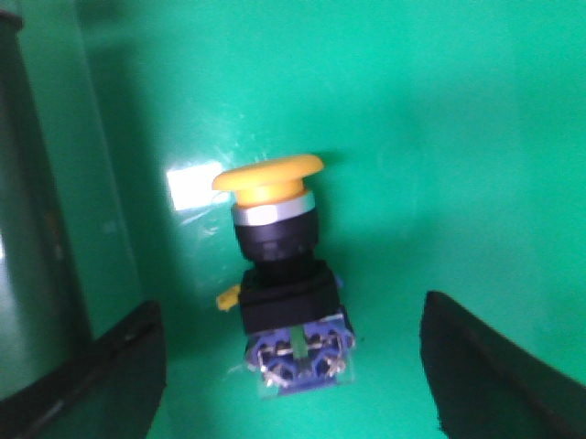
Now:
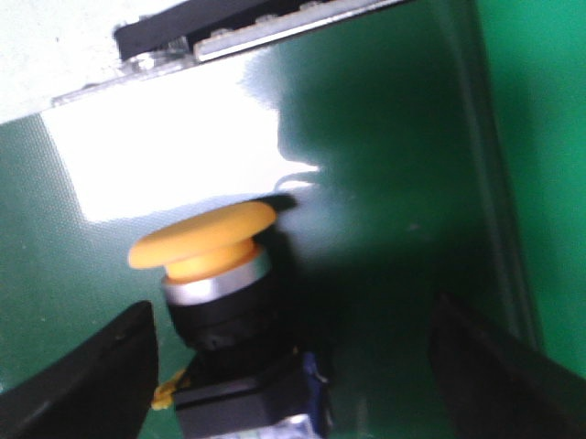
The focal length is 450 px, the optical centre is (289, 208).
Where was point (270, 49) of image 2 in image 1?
out of view
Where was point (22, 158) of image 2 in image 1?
out of view
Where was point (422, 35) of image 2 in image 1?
out of view
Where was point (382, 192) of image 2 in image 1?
out of view
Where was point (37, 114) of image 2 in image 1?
out of view
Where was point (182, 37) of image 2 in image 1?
out of view
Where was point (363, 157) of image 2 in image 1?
out of view
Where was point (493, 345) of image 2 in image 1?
on the gripper
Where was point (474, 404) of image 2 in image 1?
on the gripper
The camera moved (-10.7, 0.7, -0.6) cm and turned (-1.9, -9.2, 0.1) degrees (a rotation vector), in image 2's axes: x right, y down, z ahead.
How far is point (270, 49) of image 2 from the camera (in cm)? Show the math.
Same point in image 1: out of view, so can't triangulate
Depth by eye ≈ 13.4 cm
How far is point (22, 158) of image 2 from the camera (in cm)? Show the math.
Same point in image 1: out of view, so can't triangulate
Depth by eye ≈ 14.9 cm
